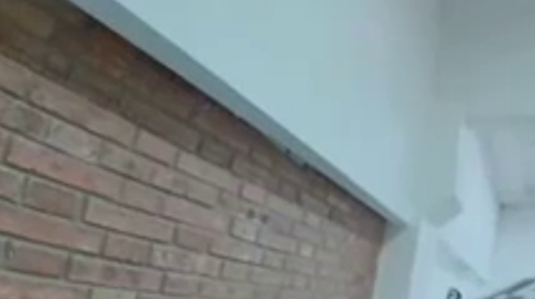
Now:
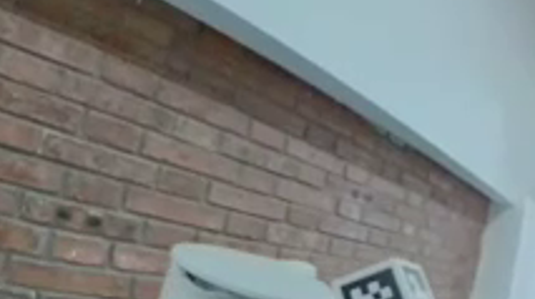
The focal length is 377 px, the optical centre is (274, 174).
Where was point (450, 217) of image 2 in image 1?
[347, 237]
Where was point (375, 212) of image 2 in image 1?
[271, 233]
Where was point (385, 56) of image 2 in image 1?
[289, 72]
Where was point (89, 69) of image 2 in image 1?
out of view
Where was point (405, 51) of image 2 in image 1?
[310, 69]
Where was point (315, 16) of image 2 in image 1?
[217, 22]
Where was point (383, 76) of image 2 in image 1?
[285, 93]
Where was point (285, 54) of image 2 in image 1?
[180, 60]
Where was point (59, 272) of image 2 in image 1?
out of view
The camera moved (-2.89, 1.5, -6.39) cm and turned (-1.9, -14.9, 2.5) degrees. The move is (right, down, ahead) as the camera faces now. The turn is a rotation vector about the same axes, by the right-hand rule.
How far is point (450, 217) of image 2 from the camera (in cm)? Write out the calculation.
Match in image 1: (347, 237)
Lens distortion: too large to triangulate
Depth by eye: about 155.6 cm
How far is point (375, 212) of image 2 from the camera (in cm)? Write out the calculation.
Match in image 1: (271, 233)
Lens distortion: small
With the camera's turn undone = (271, 233) rotated by (1.9, 14.9, -2.5) degrees = (373, 220)
Disparity in y = 220 - 212 = 8 px, too small to triangulate
Depth by eye: about 120.3 cm
